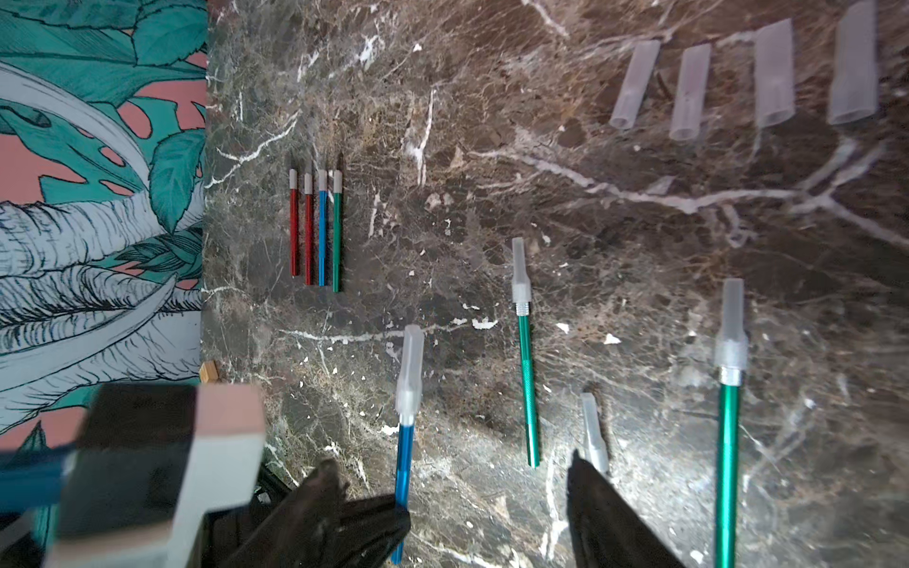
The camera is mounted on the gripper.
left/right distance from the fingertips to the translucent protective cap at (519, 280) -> right: 4.5 centimeters
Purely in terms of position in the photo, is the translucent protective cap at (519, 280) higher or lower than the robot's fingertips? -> higher
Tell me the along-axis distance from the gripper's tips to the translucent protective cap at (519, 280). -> ~13.1 centimeters
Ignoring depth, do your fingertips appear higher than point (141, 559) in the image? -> yes
